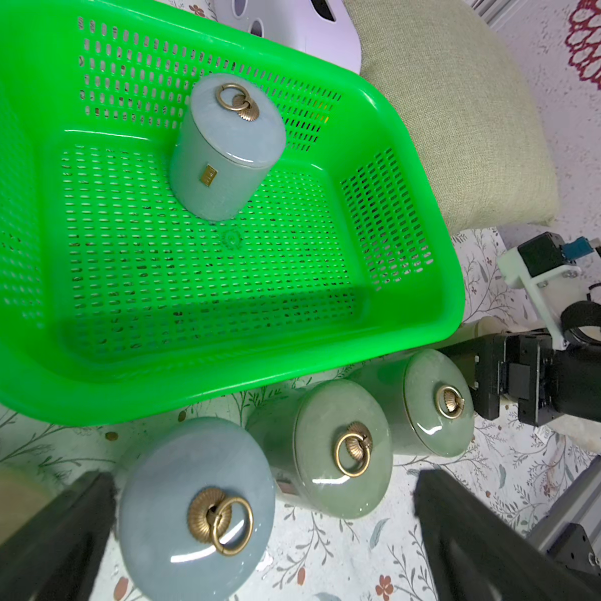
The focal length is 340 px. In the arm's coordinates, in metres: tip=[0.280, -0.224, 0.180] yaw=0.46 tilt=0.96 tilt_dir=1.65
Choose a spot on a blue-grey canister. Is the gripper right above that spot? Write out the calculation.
Blue-grey canister: pixel (196, 510)
Spot straight below the gripper: (193, 471)
Error right in the image ≈ 0.002 m
Error up in the image ≈ -0.014 m
Image right, in the arm's axes = (cos(yaw), sin(yaw)) = (cos(0.46), sin(0.46)) = (0.896, 0.444)
Image up, in the arm's axes = (-sin(yaw), cos(yaw)) = (-0.444, 0.896)
Move = error right × image right + error up × image up = 0.002 × (0.896, 0.444) + (-0.014) × (-0.444, 0.896) = (0.008, -0.012) m
Goal = tip + move = (0.280, -0.224) + (0.008, -0.012) = (0.288, -0.236) m
Length of the move = √(0.008² + (-0.012)²) = 0.014 m
Lined up (within 0.02 m)? 0.014 < 0.02, so yes
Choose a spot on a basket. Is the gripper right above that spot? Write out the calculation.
Basket: pixel (181, 387)
Spot straight below the gripper: (193, 471)
Error right in the image ≈ -0.011 m
Error up in the image ≈ 0.036 m
Image right, in the arm's axes = (cos(yaw), sin(yaw)) = (cos(0.46), sin(0.46)) = (0.896, 0.444)
Image up, in the arm's axes = (-sin(yaw), cos(yaw)) = (-0.444, 0.896)
Move = error right × image right + error up × image up = -0.011 × (0.896, 0.444) + 0.036 × (-0.444, 0.896) = (-0.026, 0.027) m
Goal = tip + move = (0.280, -0.224) + (-0.026, 0.027) = (0.254, -0.197) m
Length of the move = √((-0.026)² + 0.027²) = 0.037 m
Lined up (within 0.02 m)? 0.037 ≥ 0.02, so no
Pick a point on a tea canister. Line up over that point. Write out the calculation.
Tea canister: pixel (227, 151)
Spot straight below the gripper: (193, 471)
Error right in the image ≈ 0.007 m
Error up in the image ≈ 0.196 m
Image right, in the arm's axes = (cos(yaw), sin(yaw)) = (cos(0.46), sin(0.46)) = (0.896, 0.444)
Image up, in the arm's axes = (-sin(yaw), cos(yaw)) = (-0.444, 0.896)
Move = error right × image right + error up × image up = 0.007 × (0.896, 0.444) + 0.196 × (-0.444, 0.896) = (-0.081, 0.179) m
Goal = tip + move = (0.280, -0.224) + (-0.081, 0.179) = (0.199, -0.045) m
Length of the move = √((-0.081)² + 0.179²) = 0.196 m
Lined up before moving (within 0.02 m)? 0.196 ≥ 0.02, so no
